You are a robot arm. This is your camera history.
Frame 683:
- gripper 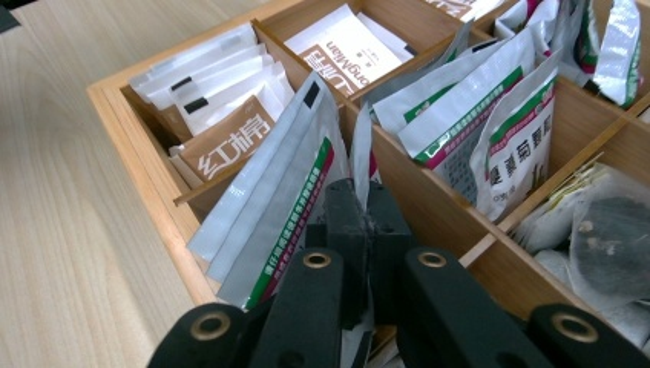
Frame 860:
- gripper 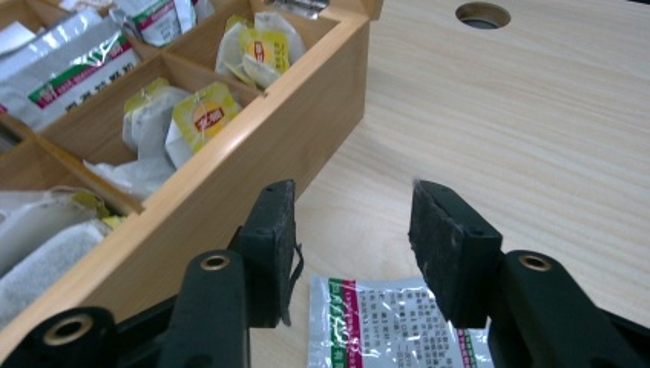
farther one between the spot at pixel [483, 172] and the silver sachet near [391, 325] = The spot at pixel [483, 172].
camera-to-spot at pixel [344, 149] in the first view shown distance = 104 millimetres.
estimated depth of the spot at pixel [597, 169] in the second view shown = 206 millimetres.
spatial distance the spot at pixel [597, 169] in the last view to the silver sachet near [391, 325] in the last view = 165 millimetres.
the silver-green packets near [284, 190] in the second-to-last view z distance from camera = 99 millimetres.
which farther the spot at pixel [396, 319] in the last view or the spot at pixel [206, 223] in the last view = The spot at pixel [396, 319] in the last view.
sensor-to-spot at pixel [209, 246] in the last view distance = 145 millimetres.
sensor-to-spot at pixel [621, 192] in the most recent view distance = 195 millimetres.
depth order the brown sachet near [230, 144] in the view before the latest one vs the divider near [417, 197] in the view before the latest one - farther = The brown sachet.
